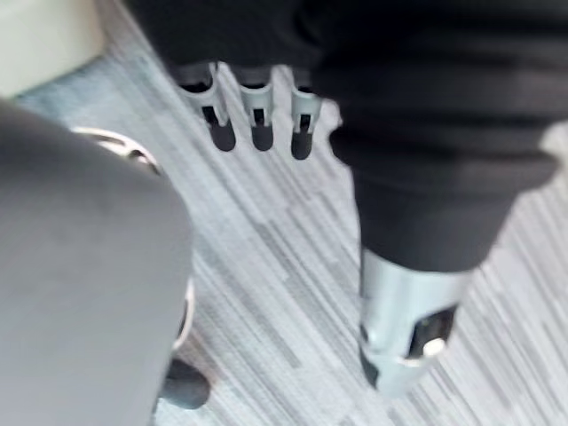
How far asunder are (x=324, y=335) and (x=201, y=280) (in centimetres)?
29.2

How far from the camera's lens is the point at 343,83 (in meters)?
0.083

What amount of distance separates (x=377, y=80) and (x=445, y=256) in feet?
0.222

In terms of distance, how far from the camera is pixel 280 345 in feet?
1.866

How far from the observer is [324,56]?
0.280 feet

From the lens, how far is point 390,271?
4.38 inches

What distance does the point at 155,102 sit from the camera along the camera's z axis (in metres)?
0.505

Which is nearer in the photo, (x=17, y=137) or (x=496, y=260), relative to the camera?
(x=17, y=137)

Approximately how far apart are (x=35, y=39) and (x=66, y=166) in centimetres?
42.7

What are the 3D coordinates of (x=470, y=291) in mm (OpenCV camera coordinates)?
(471, 183, 700)

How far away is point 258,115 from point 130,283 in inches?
4.85

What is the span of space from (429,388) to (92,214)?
0.814 m

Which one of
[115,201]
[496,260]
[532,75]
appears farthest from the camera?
[496,260]

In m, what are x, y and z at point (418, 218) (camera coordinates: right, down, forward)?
(0.045, -0.001, 0.095)

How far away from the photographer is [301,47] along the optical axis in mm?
88

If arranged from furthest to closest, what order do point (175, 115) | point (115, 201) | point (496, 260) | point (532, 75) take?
point (496, 260) → point (175, 115) → point (115, 201) → point (532, 75)

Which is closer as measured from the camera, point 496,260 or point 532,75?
point 532,75

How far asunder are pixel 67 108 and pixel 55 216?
0.516 m

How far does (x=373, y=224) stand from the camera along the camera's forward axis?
0.107 m

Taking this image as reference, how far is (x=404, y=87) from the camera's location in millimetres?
73

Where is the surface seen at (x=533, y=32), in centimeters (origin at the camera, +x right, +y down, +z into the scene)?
(5.8, -4.5, 6.2)

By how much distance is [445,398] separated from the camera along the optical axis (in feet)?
2.169
